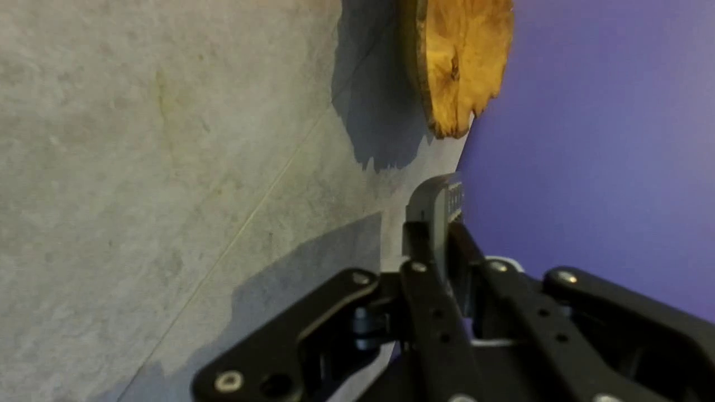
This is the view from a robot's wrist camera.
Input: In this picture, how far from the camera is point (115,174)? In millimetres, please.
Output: 128 millimetres from the camera.
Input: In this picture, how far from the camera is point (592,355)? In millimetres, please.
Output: 80 millimetres from the camera.
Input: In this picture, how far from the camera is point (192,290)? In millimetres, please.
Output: 159 millimetres from the camera.
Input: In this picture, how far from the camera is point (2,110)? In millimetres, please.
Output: 101 millimetres from the camera.
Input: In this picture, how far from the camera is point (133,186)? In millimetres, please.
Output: 133 millimetres from the camera.
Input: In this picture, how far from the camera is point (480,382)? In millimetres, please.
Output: 74 millimetres from the camera.
